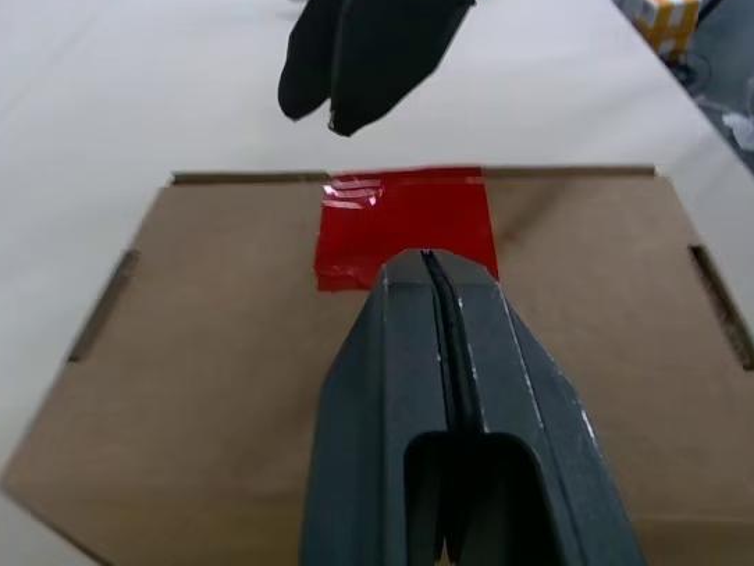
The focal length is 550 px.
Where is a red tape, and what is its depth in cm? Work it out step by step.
Position in the image: (379, 214)
Edges: (319, 234), (490, 221)
Size in pixels = √((490 − 319)² + (234 − 221)²) = 171 px
Actual size ≈ 4.2 cm
Depth = focal length × actual size ÷ size in pixels = 550 × 4.2 ÷ 171 = 13.5 cm
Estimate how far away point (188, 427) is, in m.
0.103
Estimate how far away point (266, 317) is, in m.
0.120
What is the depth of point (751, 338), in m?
0.109
